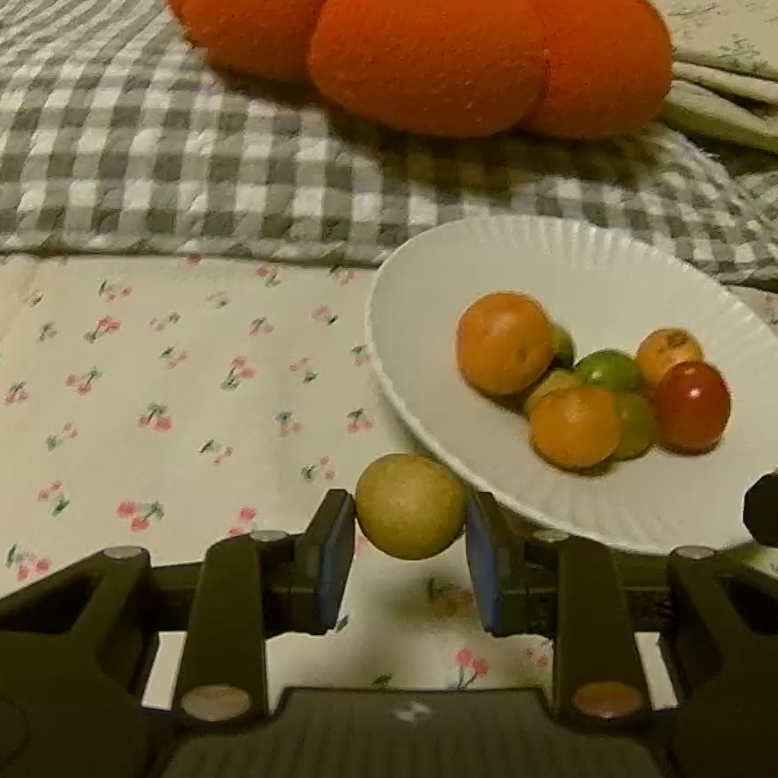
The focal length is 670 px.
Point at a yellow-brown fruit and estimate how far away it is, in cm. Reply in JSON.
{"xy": [409, 506], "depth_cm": 14.6}
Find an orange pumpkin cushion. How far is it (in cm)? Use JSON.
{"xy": [421, 19], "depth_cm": 31.3}
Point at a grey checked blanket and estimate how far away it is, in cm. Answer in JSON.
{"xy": [63, 135], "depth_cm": 32.0}
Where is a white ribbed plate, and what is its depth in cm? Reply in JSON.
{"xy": [599, 278], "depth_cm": 34.8}
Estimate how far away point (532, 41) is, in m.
0.333
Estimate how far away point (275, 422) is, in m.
0.265
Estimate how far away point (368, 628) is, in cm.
20.5
